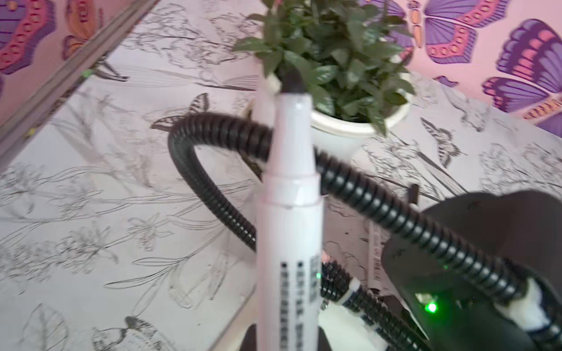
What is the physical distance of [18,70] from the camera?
36.7 centimetres

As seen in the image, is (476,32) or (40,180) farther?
(476,32)

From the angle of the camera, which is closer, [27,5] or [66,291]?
[66,291]

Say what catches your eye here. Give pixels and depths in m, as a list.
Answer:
- pen (288, 265): 0.055 m

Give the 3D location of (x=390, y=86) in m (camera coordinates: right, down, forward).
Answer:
(0.098, -0.075, 0.264)

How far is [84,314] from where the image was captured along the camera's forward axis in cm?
26.1

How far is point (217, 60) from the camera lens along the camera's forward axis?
0.451 m

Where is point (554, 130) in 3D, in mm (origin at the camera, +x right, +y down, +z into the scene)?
(575, -87, 609)

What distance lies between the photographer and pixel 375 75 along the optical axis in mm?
256

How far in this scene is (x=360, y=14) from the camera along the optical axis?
0.232m

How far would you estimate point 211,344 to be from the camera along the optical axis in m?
0.273

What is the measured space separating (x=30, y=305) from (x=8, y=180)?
0.401 ft

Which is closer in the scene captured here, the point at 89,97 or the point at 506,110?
the point at 89,97

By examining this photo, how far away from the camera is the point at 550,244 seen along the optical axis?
3.82 inches

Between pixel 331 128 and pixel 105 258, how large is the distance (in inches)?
9.55

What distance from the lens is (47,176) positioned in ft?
1.009

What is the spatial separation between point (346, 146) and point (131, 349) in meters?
0.258

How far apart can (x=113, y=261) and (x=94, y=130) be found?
0.493ft
